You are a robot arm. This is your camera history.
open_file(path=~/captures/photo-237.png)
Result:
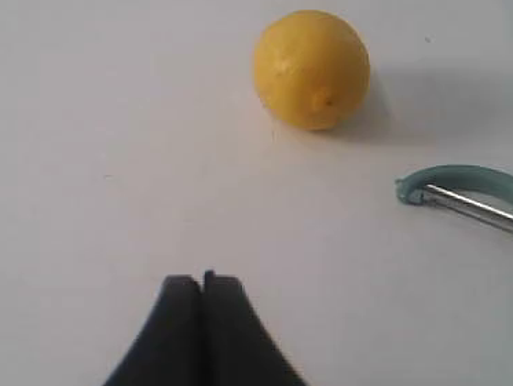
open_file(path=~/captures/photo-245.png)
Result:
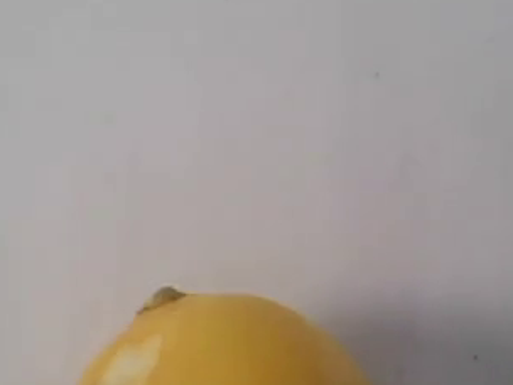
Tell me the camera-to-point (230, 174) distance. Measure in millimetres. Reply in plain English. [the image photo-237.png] Point (230, 174) appears at a camera distance of 313 mm.
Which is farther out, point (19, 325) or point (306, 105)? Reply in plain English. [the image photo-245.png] Between point (19, 325) and point (306, 105), the more distant from the lens is point (306, 105).
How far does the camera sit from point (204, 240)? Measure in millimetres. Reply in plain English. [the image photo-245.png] The camera sees point (204, 240) at a depth of 169 mm.
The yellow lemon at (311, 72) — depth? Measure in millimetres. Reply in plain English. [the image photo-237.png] The yellow lemon at (311, 72) is at a depth of 291 mm.
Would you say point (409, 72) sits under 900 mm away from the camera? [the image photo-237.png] yes
